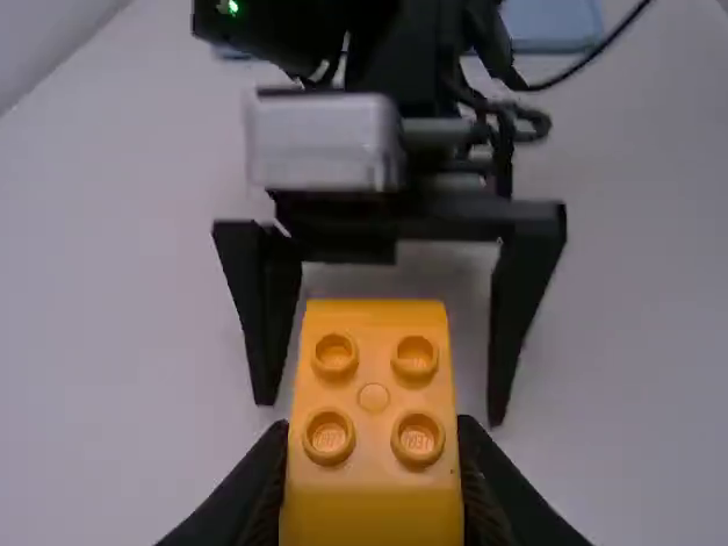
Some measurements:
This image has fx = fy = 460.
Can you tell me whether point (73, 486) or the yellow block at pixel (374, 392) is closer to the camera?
Closer: the yellow block at pixel (374, 392)
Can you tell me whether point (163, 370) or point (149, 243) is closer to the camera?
Closer: point (163, 370)
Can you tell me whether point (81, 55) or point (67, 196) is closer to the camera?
Closer: point (67, 196)
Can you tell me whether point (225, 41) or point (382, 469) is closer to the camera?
Closer: point (382, 469)
